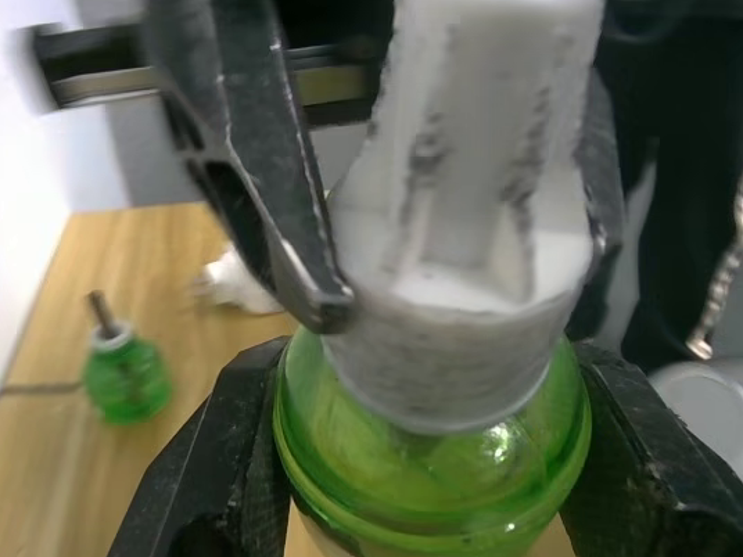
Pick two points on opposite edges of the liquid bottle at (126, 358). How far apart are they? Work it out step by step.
Actual size ~ 3.9 cm
Edge pixels: (88, 358), (162, 358)
Apparent size = 162 - 88 = 74 px
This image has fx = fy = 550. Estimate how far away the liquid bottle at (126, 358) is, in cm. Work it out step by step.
Depth = focal length * actual size / apparent size = 550 * 3.9 / 74 = 29.0 cm
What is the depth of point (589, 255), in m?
0.055
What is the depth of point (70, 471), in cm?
30.8
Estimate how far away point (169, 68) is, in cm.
6.3
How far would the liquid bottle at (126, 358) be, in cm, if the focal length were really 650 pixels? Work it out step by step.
Depth = focal length * actual size / apparent size = 650 * 3.9 / 74 = 34.3 cm
